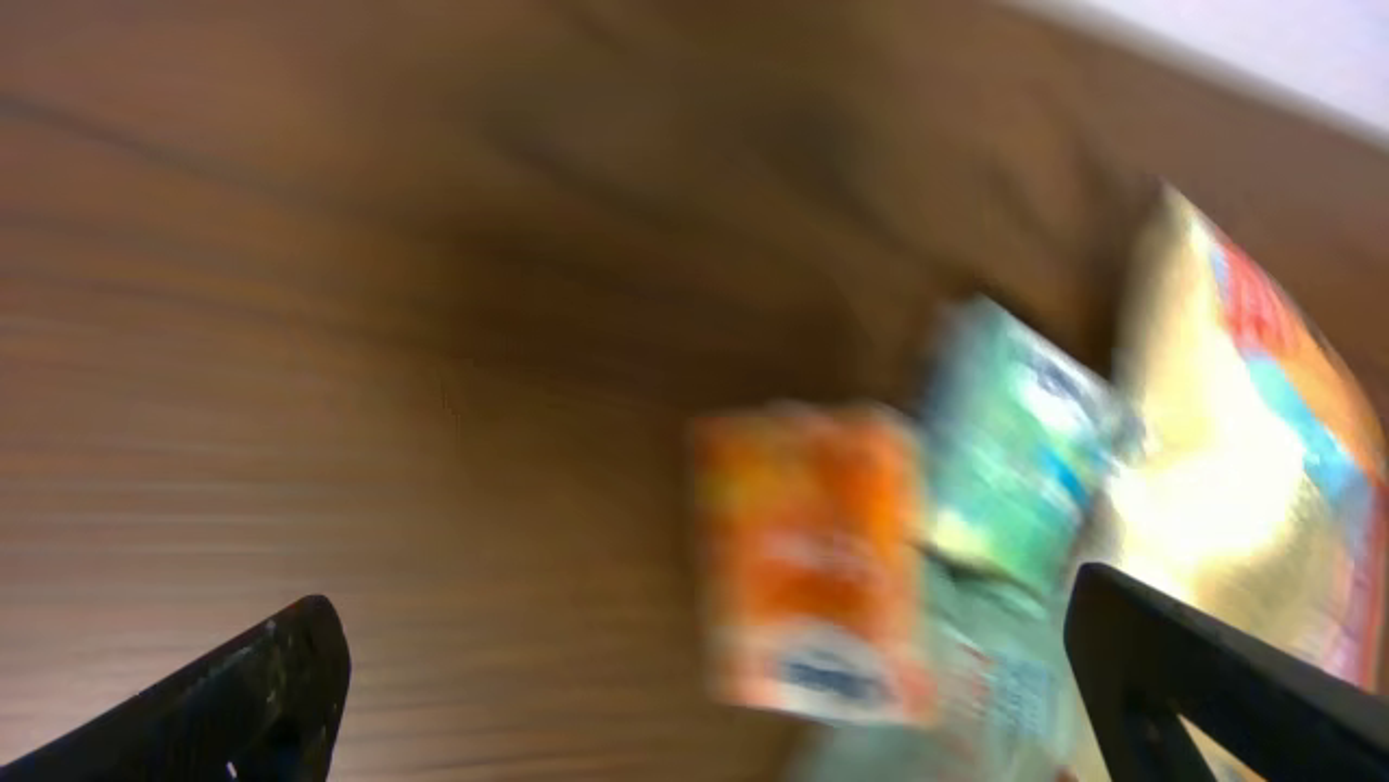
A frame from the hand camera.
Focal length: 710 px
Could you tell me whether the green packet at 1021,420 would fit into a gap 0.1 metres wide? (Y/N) Y
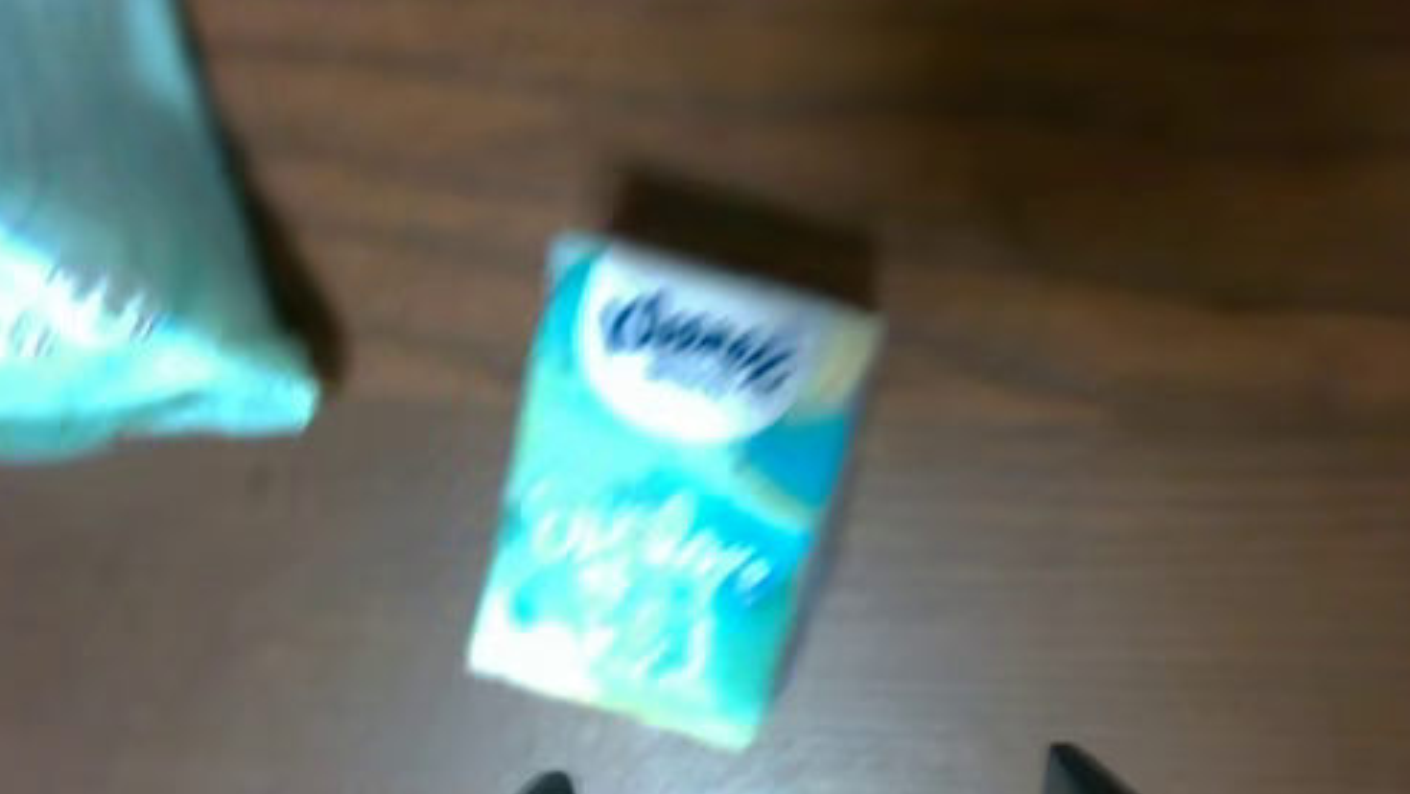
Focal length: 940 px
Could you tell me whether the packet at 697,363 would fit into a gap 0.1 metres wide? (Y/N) Y
